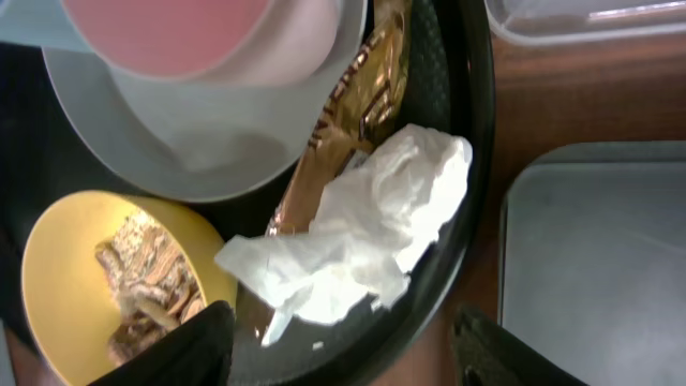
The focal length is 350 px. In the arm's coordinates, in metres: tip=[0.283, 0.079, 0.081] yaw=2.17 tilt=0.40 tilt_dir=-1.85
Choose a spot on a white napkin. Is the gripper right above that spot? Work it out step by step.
White napkin: pixel (313, 271)
Where the gripper would land: (365, 274)
Gap right in the picture ~ -0.018 m
Gap up in the picture ~ 0.002 m
Picture right, in the arm's axes = (cos(yaw), sin(yaw)) = (cos(2.17), sin(2.17)) = (-0.564, 0.826)
Picture up, in the arm's axes = (-sin(yaw), cos(yaw)) = (-0.826, -0.564)
Move = gap right * picture right + gap up * picture up = -0.018 * (-0.564, 0.826) + 0.002 * (-0.826, -0.564) = (0.008, -0.016) m
Target = tip + move = (0.283, 0.079) + (0.008, -0.016) = (0.291, 0.063) m
Length of the move = sqrt(0.008**2 + (-0.016)**2) = 0.018 m
Lined up (within 0.02 m)? 0.018 < 0.02, so yes
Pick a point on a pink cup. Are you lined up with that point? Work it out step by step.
Pink cup: pixel (175, 41)
Where the gripper would land: (365, 274)
Gap right in the picture ~ -0.050 m
Gap up in the picture ~ 0.076 m
Picture right, in the arm's axes = (cos(yaw), sin(yaw)) = (cos(2.17), sin(2.17)) = (-0.564, 0.826)
Picture up, in the arm's axes = (-sin(yaw), cos(yaw)) = (-0.826, -0.564)
Move = gap right * picture right + gap up * picture up = -0.050 * (-0.564, 0.826) + 0.076 * (-0.826, -0.564) = (-0.035, -0.084) m
Target = tip + move = (0.283, 0.079) + (-0.035, -0.084) = (0.248, -0.005) m
Length of the move = sqrt((-0.035)**2 + (-0.084)**2) = 0.091 m
Lined up (within 0.02 m)? 0.091 >= 0.02, so no
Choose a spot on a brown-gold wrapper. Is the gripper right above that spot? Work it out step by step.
Brown-gold wrapper: pixel (356, 121)
Where the gripper would land: (365, 274)
Gap right in the picture ~ -0.011 m
Gap up in the picture ~ 0.058 m
Picture right, in the arm's axes = (cos(yaw), sin(yaw)) = (cos(2.17), sin(2.17)) = (-0.564, 0.826)
Picture up, in the arm's axes = (-sin(yaw), cos(yaw)) = (-0.826, -0.564)
Move = gap right * picture right + gap up * picture up = -0.011 * (-0.564, 0.826) + 0.058 * (-0.826, -0.564) = (-0.042, -0.042) m
Target = tip + move = (0.283, 0.079) + (-0.042, -0.042) = (0.241, 0.037) m
Length of the move = sqrt((-0.042)**2 + (-0.042)**2) = 0.059 m
Lined up (within 0.02 m)? 0.059 >= 0.02, so no
